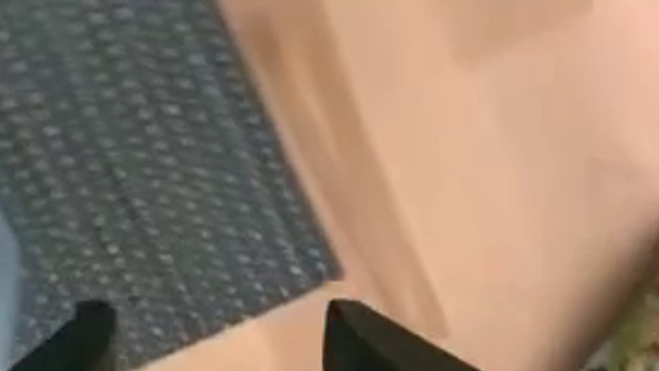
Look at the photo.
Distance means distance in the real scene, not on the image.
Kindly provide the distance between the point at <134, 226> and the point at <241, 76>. about 2.2 inches
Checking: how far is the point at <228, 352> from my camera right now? about 10.2 inches
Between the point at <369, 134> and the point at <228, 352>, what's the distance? about 3.3 inches
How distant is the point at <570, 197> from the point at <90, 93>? about 6.0 inches
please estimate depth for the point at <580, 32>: about 10.0 inches
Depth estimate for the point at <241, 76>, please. about 9.4 inches
